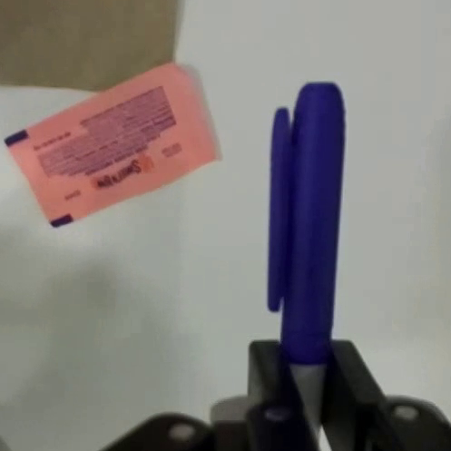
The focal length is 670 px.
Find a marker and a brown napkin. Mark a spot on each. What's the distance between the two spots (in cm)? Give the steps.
Marker: at (305, 135), depth ≈ 14.1 cm
Brown napkin: at (47, 35), depth ≈ 20.1 cm
Offset in the image plane ≈ 8.1 cm
Depth offset = 20.1 − 14.1 = 6.0 cm
Total distance = √(offset in the image plane² + depth offset²) = √(8.1² + 6.0²) = 10.1 cm
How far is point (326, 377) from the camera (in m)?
0.160
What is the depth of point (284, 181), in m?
0.150
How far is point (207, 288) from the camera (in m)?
0.243
